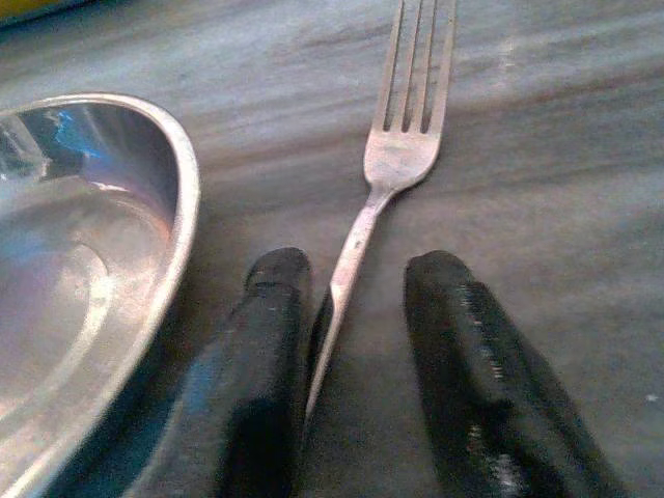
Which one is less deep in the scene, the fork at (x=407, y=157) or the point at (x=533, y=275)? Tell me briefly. The point at (x=533, y=275) is nearer.
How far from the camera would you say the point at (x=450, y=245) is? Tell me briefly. Maybe 106 mm.
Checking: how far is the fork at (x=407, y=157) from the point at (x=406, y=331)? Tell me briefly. Estimated: 56 mm.
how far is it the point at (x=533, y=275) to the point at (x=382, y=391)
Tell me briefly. approx 43 mm
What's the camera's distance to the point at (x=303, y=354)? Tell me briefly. Maybe 75 mm.
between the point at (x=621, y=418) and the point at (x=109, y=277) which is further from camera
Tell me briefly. The point at (x=109, y=277) is further away.
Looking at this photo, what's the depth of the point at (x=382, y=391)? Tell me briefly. The camera is 87 mm from the point at (x=382, y=391).
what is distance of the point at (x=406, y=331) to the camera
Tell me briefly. 94 mm, roughly.
